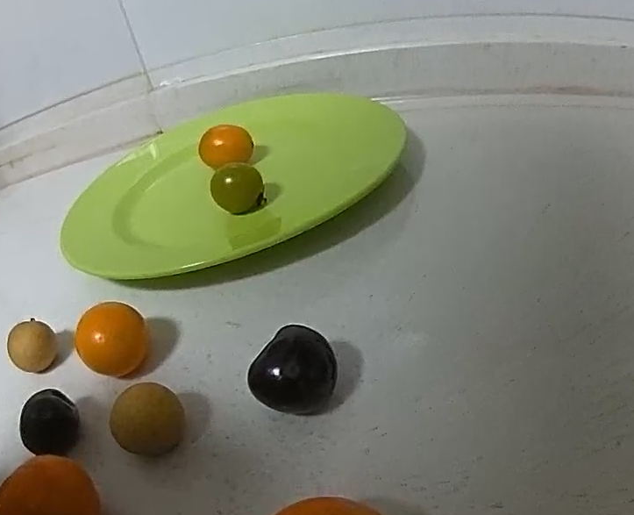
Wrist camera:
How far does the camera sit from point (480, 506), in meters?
0.139 m
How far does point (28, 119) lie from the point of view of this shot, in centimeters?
48.4 cm
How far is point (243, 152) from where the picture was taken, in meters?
0.339 m
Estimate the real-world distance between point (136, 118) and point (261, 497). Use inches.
15.4 in
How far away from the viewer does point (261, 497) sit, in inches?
6.2 in
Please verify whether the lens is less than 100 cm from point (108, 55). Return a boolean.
true
